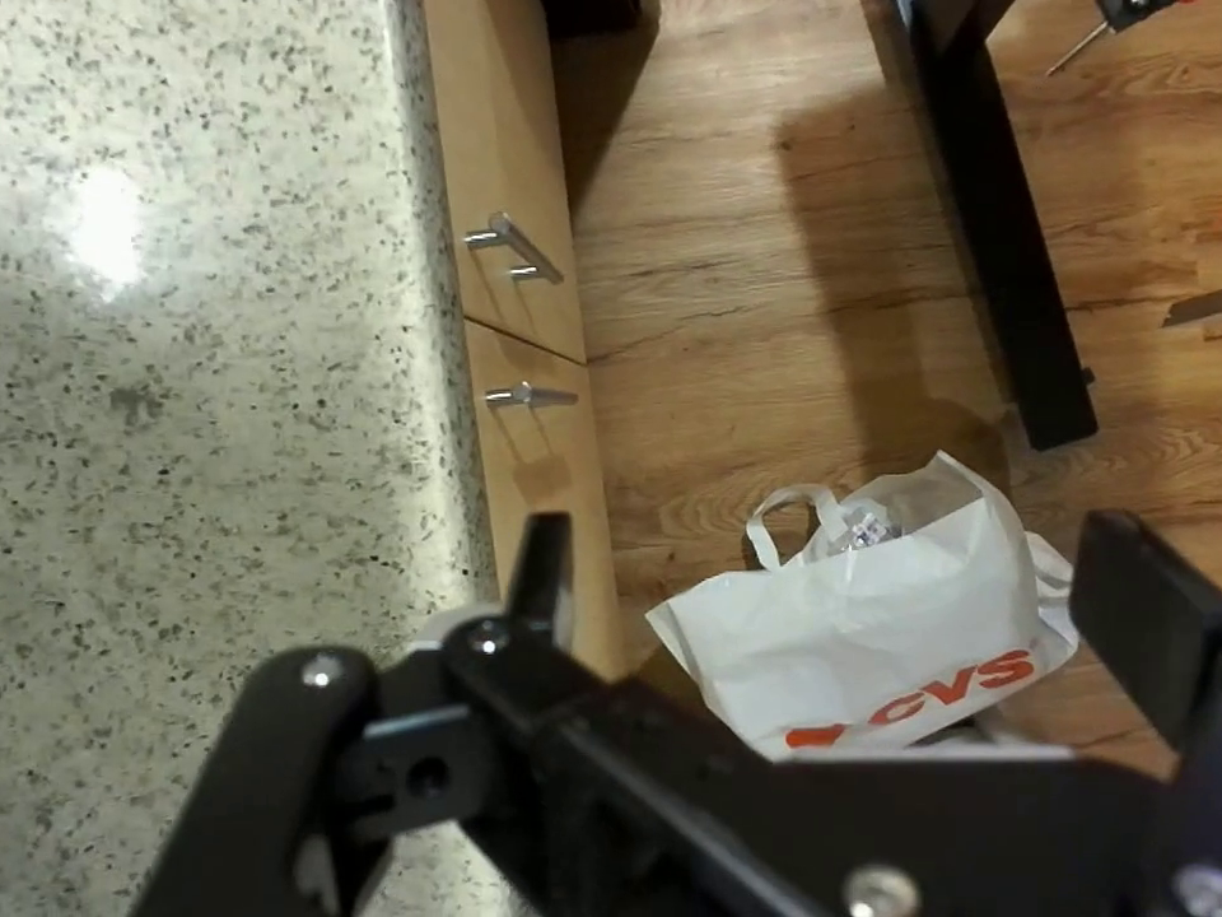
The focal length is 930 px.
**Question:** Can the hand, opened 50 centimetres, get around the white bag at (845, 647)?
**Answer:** yes

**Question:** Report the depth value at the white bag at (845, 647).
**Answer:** 89.6 centimetres

